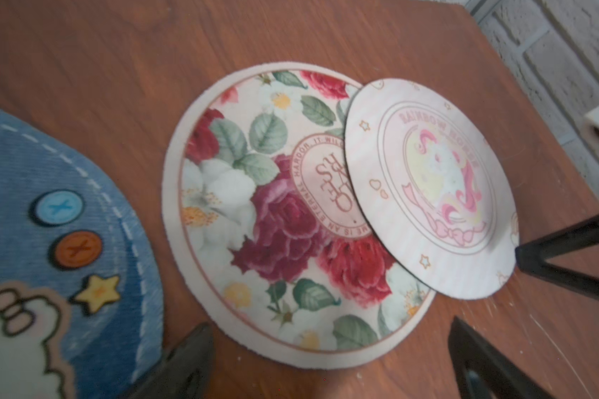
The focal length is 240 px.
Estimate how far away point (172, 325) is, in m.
0.095
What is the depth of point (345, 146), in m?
0.164
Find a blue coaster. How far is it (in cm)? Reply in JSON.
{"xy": [81, 293], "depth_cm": 8.7}
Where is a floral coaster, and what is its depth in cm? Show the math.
Location: (292, 275)
Edge pixels: (233, 73), (337, 368)
Size in the image = √((337 - 233)² + (368 - 73)²) = 313 px
Physical size ≈ 16.5 cm
Distance from the camera = focal length · physical size / size in the image = 240 · 16.5 / 313 = 12.7 cm
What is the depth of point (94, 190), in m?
0.100
